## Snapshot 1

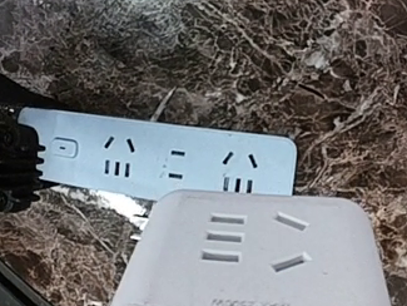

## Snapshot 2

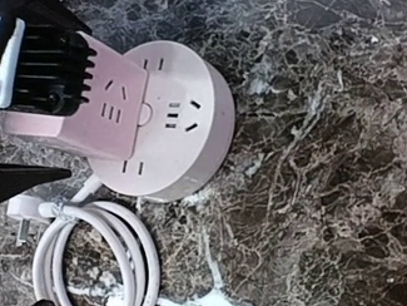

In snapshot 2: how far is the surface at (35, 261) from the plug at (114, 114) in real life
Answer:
roughly 13.9 cm
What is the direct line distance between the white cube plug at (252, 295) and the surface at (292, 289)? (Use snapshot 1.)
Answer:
roughly 0.8 cm
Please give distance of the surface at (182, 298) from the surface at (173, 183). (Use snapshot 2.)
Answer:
roughly 7.3 cm
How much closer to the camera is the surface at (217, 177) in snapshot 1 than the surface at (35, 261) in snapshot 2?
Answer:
6.3 cm
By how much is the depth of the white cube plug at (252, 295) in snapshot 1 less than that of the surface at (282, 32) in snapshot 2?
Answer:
18.4 cm
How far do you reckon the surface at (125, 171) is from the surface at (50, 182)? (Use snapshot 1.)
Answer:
roughly 5.6 cm
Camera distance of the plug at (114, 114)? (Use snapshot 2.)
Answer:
roughly 24.2 cm
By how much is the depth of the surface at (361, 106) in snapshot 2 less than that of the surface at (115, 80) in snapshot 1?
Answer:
4.3 cm
